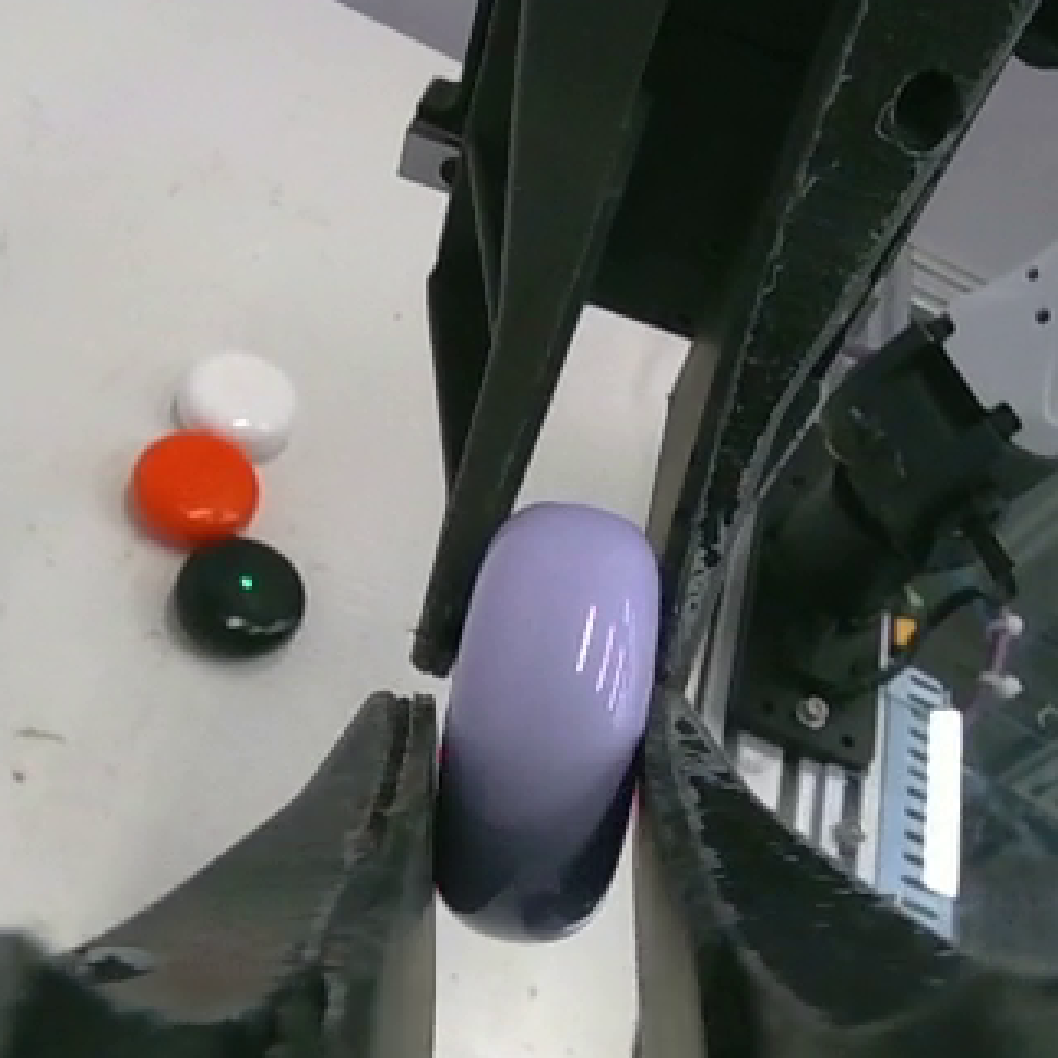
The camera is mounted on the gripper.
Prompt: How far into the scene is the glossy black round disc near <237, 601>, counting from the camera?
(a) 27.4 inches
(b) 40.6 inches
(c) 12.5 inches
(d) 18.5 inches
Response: (d)

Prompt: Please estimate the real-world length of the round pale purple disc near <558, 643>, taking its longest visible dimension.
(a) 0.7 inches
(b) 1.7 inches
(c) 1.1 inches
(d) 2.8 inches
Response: (b)

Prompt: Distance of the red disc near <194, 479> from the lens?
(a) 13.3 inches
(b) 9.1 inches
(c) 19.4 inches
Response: (c)

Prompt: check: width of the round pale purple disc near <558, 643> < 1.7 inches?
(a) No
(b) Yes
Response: (b)

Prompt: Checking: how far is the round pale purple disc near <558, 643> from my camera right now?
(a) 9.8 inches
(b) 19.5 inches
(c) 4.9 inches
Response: (c)

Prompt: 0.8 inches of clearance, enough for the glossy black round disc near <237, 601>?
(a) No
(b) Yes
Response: (a)

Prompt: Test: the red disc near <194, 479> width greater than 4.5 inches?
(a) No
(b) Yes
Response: (a)

